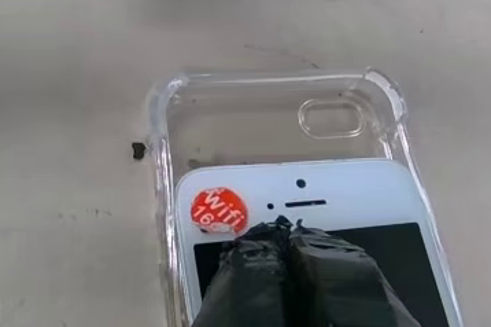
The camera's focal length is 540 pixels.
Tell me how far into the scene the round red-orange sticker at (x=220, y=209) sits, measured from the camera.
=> roughly 0.111 m
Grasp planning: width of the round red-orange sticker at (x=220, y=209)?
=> roughly 0.012 m
